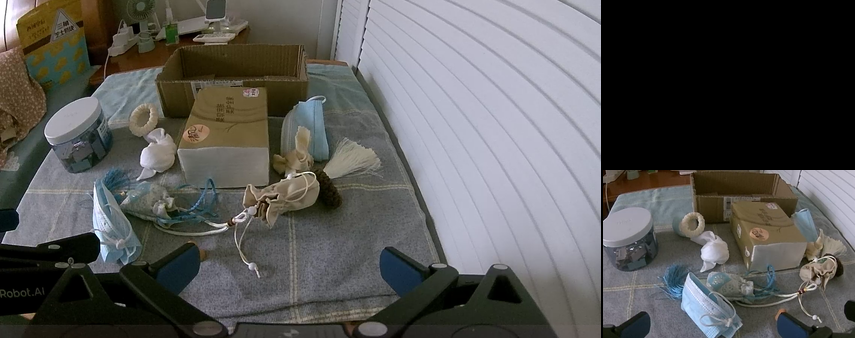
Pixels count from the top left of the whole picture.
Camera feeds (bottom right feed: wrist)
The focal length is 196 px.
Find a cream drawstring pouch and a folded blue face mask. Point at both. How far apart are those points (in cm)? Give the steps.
Cream drawstring pouch: at (817, 272), depth ≈ 24.5 cm
Folded blue face mask: at (708, 309), depth ≈ 22.4 cm
Difference in the image plane ≈ 15.5 cm
Depth difference = 24.5 − 22.4 = 2.1 cm
Distance = √(difference in the image plane² + depth difference²) = √(15.5² + 2.1²) = 15.6 cm
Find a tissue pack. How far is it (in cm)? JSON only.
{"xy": [766, 233], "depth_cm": 28.4}
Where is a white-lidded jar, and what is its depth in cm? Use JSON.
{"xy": [627, 238], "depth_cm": 26.6}
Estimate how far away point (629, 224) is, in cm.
28.6
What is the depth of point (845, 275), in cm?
30.5
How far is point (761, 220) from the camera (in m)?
0.31
